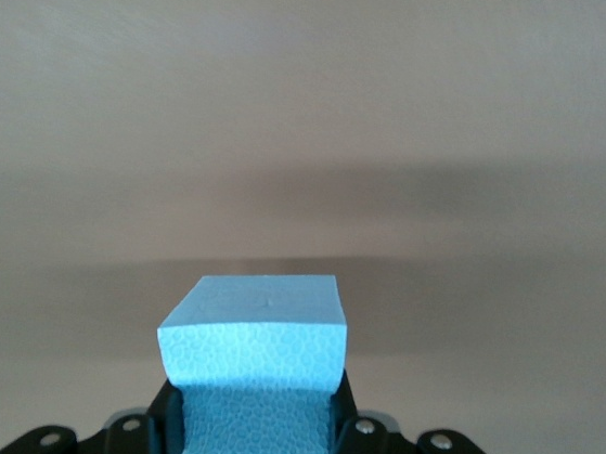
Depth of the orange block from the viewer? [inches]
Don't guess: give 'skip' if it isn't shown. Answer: skip
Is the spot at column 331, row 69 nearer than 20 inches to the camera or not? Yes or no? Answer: yes
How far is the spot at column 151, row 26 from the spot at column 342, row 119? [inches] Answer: That's roughly 4.2 inches.
